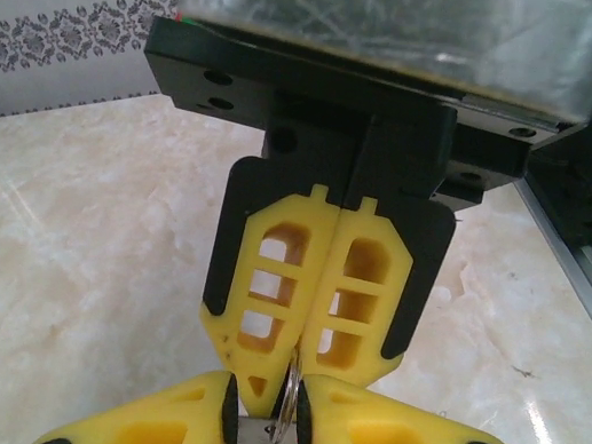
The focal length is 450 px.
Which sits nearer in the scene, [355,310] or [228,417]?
[228,417]

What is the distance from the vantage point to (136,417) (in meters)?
0.070

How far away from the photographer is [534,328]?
276 millimetres

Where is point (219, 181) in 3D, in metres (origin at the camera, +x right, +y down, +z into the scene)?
(-0.074, -0.039, 0.433)

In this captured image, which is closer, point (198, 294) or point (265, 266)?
point (265, 266)

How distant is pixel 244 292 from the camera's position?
10.4 centimetres

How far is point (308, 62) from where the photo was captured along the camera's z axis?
9.5 cm

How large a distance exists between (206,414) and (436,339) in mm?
234

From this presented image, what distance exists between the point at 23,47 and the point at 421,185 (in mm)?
730

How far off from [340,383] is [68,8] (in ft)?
2.269

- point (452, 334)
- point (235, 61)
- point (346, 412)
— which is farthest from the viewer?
point (452, 334)

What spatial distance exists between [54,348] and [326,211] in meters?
0.289

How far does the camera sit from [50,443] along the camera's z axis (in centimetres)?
6.1

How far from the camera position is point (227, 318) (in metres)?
0.105

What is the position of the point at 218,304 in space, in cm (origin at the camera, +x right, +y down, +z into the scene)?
(-1.8, 1.9, 10.4)

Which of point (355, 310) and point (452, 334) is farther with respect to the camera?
point (452, 334)

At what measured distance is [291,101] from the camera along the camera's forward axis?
0.102 metres

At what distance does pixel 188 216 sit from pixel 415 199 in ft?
1.052

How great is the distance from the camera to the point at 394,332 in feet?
0.352

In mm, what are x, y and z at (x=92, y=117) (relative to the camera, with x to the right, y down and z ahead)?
(-270, -139, 580)

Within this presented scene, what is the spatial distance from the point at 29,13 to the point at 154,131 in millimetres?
287

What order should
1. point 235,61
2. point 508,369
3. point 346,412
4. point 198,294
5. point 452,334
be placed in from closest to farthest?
point 346,412, point 235,61, point 508,369, point 452,334, point 198,294

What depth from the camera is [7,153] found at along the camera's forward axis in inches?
21.10
